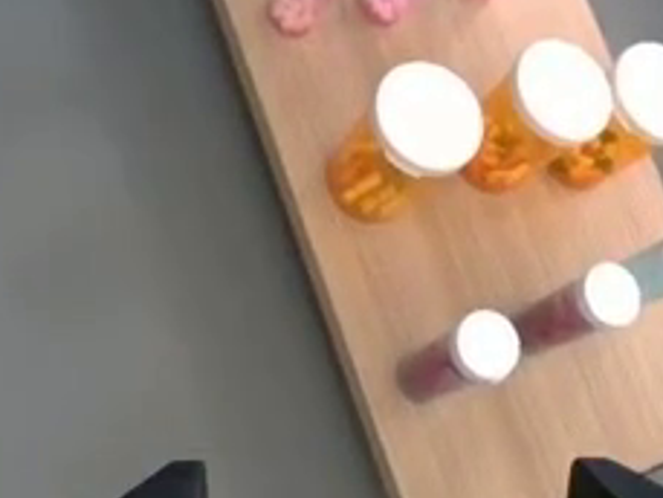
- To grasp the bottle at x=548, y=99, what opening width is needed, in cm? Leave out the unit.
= 3.6
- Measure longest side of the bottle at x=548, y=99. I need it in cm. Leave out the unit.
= 7.3
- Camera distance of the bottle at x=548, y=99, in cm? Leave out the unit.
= 37.2
